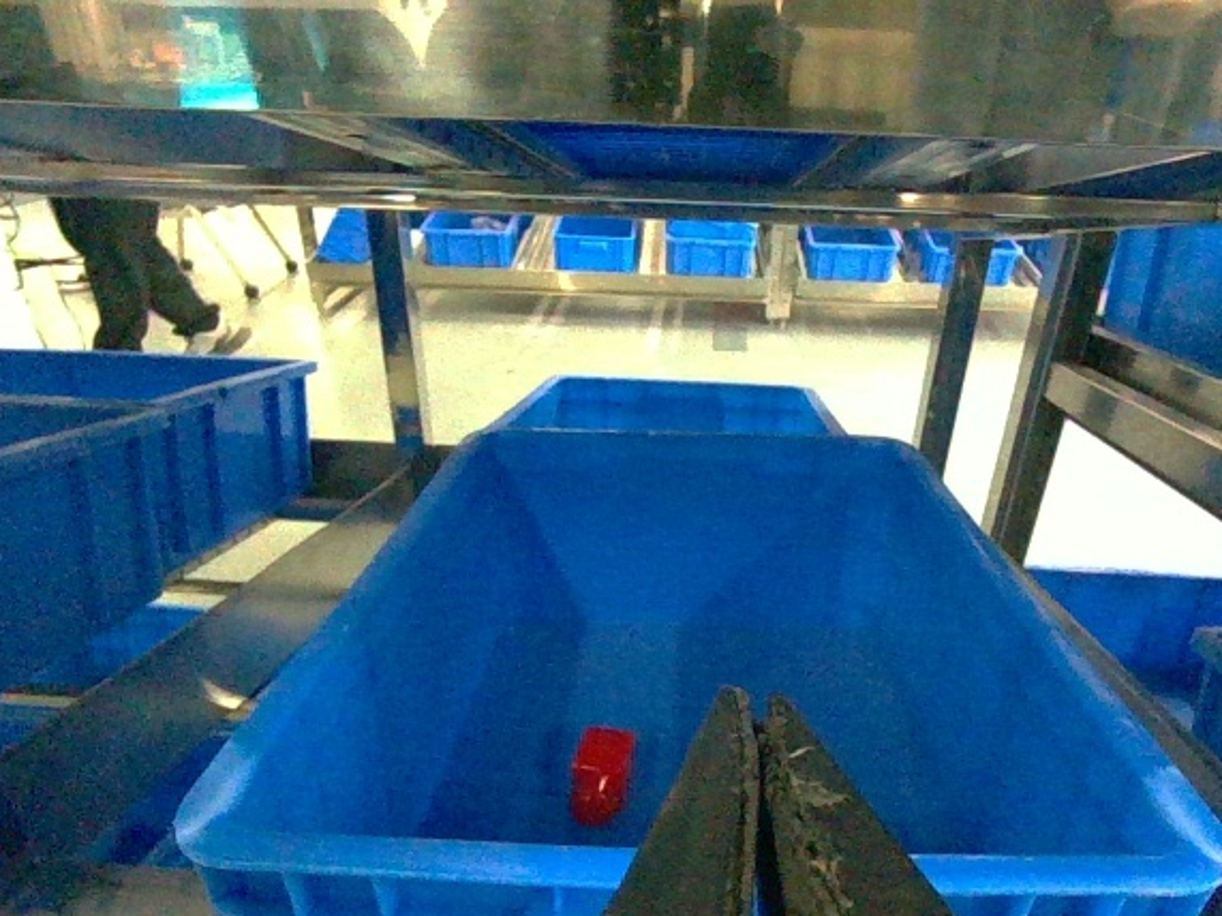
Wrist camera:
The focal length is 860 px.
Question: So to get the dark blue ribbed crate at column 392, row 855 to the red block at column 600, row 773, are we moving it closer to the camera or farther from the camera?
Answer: Farther

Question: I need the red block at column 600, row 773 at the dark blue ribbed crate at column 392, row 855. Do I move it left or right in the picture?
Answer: Left

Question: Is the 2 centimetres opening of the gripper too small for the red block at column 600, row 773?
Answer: Yes

